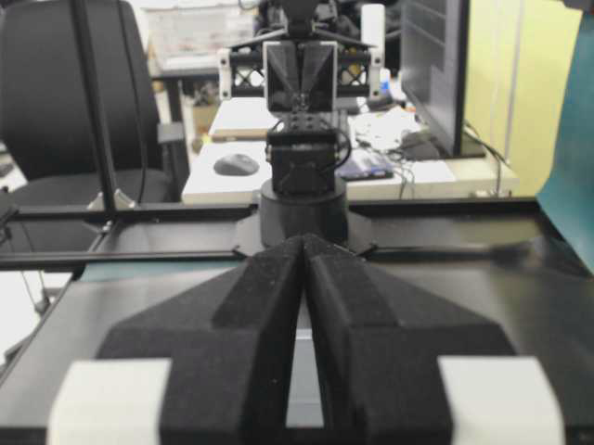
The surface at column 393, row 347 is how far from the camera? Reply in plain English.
8.0 centimeters, roughly.

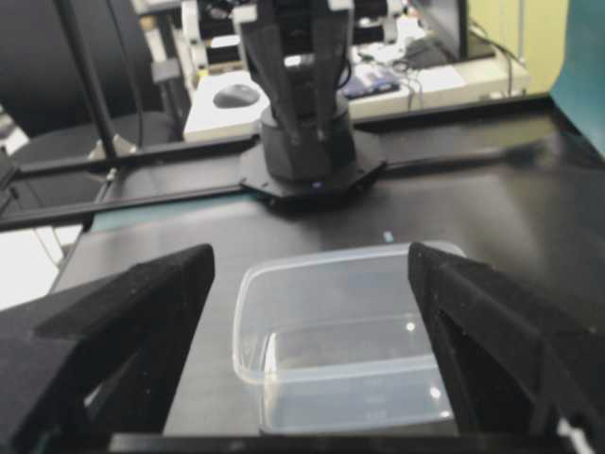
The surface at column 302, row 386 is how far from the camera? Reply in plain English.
45.0 centimeters, roughly.

